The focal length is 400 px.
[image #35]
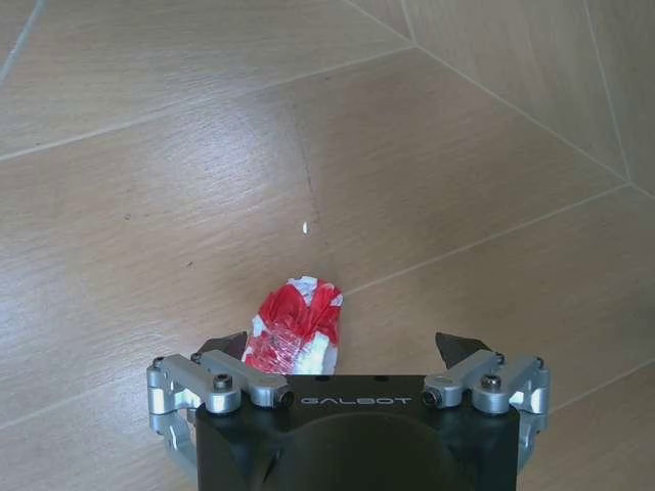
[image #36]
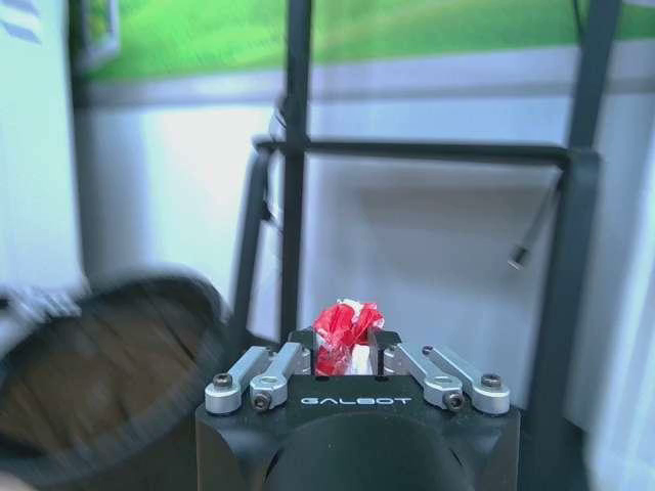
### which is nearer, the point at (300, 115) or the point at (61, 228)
The point at (300, 115).

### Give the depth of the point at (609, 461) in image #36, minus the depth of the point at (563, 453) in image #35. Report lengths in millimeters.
322 millimetres.

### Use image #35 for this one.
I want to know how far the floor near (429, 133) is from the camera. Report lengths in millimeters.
Roughly 277 millimetres.

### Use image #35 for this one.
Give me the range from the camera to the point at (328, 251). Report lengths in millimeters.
Roughly 266 millimetres.

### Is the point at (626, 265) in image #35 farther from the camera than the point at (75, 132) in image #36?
No.

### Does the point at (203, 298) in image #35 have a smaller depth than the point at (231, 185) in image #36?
Yes.

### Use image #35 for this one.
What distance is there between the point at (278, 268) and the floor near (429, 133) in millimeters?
Roughly 139 millimetres.

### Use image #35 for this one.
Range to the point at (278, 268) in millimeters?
Roughly 260 millimetres.

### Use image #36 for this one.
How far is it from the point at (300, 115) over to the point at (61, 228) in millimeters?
Roughly 710 millimetres.

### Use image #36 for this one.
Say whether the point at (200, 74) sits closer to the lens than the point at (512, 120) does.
No.

